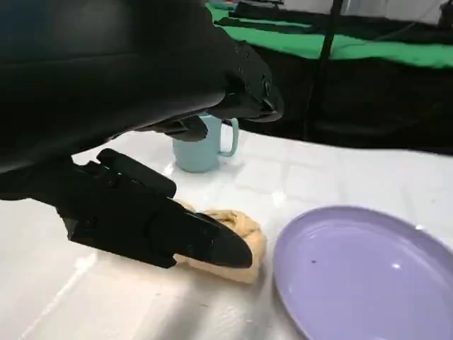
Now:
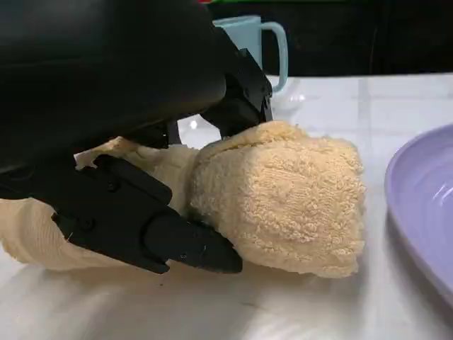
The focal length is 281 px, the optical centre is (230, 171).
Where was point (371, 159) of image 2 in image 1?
[279, 219]
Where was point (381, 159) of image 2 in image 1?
[284, 220]
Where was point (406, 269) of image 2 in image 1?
[279, 289]
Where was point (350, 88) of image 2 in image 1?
[280, 152]
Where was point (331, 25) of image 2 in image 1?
[279, 74]
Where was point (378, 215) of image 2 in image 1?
[273, 258]
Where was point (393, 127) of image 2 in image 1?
[298, 194]
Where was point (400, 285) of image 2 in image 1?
[274, 296]
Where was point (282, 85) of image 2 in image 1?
[233, 151]
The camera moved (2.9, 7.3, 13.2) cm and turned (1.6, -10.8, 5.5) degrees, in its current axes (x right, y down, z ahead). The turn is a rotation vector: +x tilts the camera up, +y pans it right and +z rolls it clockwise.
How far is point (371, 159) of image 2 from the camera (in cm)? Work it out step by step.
Same point in image 1: (279, 219)
Lens distortion: small
Without the rotation = (279, 219) rotated by (-1.6, 10.8, -5.5) degrees = (342, 222)
Parallax in y = 222 - 159 = 63 px
Pixels from centre = 222 - 171 = 51 px
Depth = (focal length * move down - pixels from centre * move ahead) / parallax = (281 * 7.3 - 51 * 13.2) / 63 = (2051.3 - 673.2) / 63 = 1378.1 / 63 = 21.9 cm
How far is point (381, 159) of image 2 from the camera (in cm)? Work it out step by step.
Same point in image 1: (284, 220)
Lens distortion: small
Without the rotation = (284, 220) rotated by (-1.6, 10.8, -5.5) degrees = (347, 223)
Parallax in y = 223 - 159 = 64 px
Pixels from centre = 223 - 171 = 52 px
Depth = (focal length * move down - pixels from centre * move ahead) / parallax = (281 * 7.3 - 52 * 13.2) / 64 = (2051.3 - 686.4) / 64 = 1364.9 / 64 = 21.3 cm
